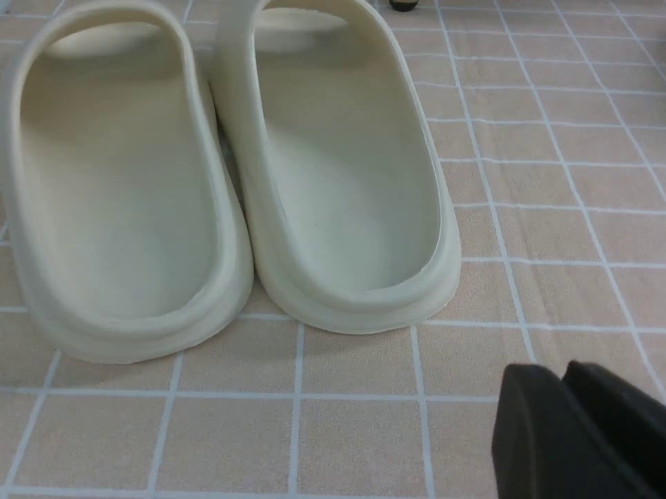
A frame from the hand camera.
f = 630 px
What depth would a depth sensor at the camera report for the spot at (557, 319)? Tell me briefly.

About 27.9cm.

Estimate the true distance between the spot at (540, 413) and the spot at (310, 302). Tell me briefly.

Straight line: 16.1cm.

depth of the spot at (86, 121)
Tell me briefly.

Maybe 33.2cm.

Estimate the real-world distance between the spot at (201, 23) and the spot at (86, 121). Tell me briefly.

Somewhere around 16.5cm.

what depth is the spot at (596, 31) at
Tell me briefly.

The spot at (596, 31) sits about 48.3cm away.

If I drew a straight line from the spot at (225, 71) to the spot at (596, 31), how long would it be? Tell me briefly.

It comes to 30.7cm.

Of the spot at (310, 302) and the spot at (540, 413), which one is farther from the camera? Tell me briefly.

That would be the spot at (310, 302).

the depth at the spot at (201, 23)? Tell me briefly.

Maybe 46.1cm.

